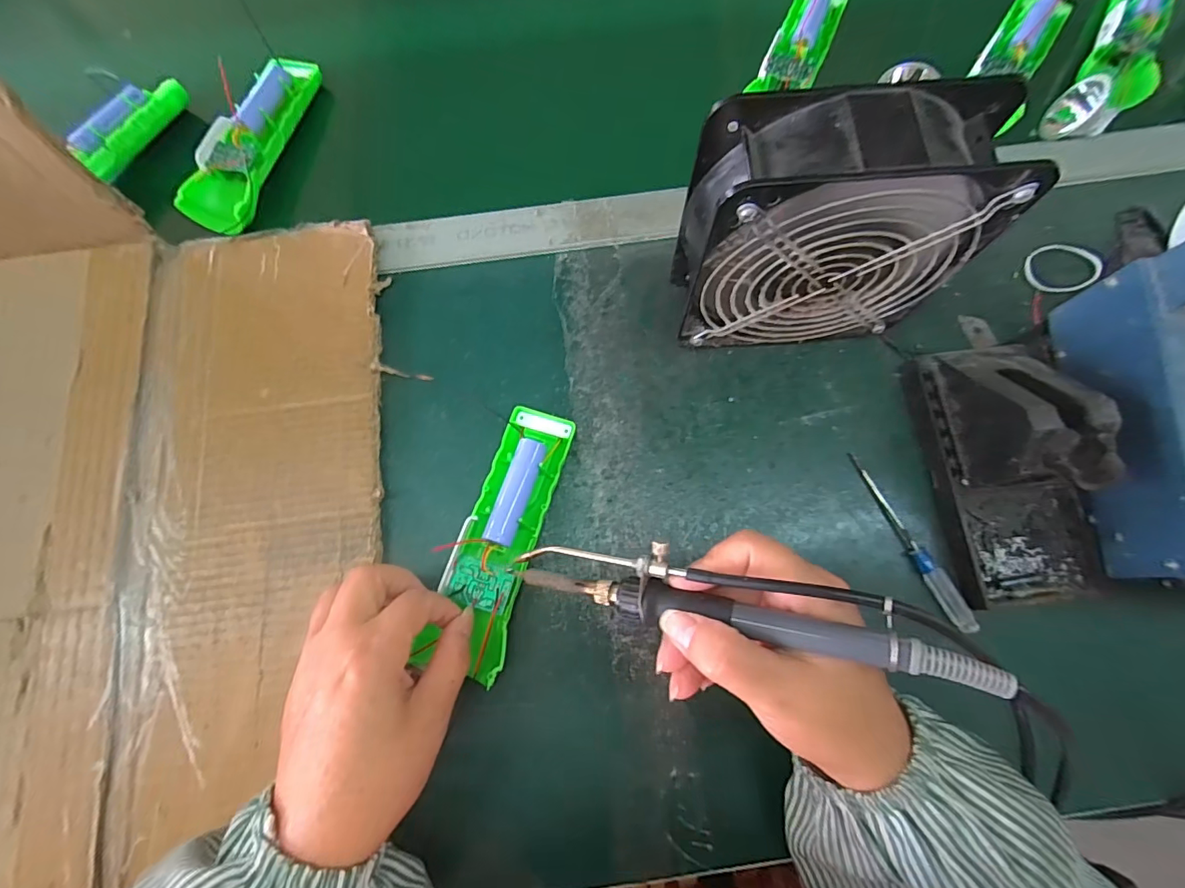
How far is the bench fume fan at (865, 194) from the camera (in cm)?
28.9
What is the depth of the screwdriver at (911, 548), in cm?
31.3
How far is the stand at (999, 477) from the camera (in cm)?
29.5
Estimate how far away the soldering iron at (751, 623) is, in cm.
22.1
